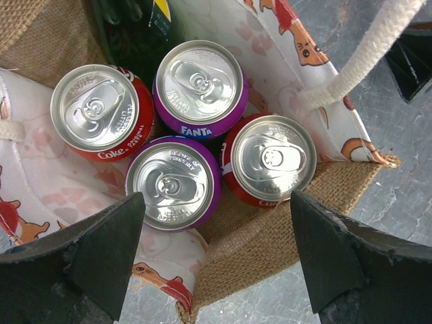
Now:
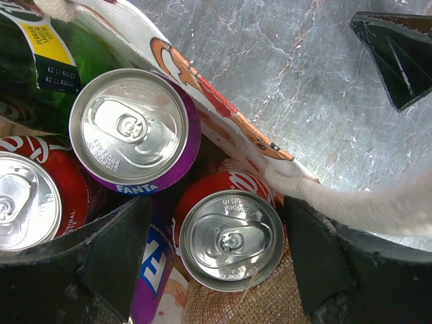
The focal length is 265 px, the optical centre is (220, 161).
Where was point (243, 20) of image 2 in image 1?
hidden
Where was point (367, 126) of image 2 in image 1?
[379, 127]
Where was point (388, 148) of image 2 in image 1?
[398, 148]
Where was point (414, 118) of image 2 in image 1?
[421, 125]
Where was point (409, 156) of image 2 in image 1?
[416, 158]
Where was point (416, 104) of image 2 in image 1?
[422, 113]
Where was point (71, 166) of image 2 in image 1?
[147, 93]
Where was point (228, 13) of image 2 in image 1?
hidden
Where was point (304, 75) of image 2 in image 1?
hidden
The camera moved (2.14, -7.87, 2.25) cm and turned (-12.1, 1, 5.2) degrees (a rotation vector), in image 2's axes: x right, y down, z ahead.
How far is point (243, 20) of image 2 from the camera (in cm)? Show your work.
In image 1: hidden, so can't triangulate
Estimated depth ≈ 22.9 cm
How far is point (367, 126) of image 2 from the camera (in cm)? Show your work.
In image 1: (379, 127)
Lens distortion: small
With the camera's turn undone = (379, 127) rotated by (12.1, -1, -5.2) degrees = (375, 53)
Shift in y = 53 - 126 = -73 px
Pixels from centre = 53 - 161 = -108 px
Depth = (focal length * move down - pixels from centre * move ahead) / shift = (265 * (-7.87) - (-108) * 2.25) / (-73) = (-2085.55 - (-243)) / (-73) = -1842.55 / (-73) = 25.2 cm
